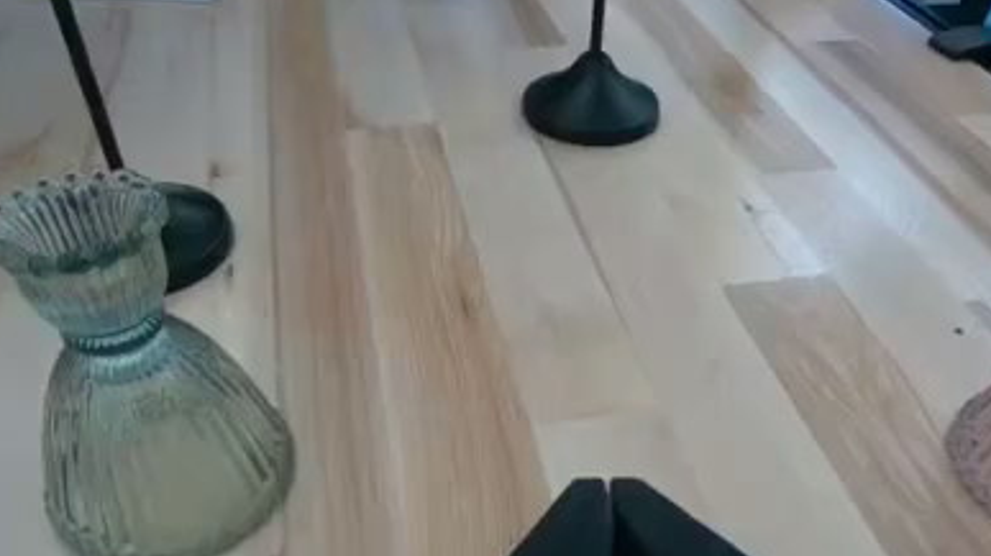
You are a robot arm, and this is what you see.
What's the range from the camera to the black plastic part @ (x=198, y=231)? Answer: 31.5 centimetres
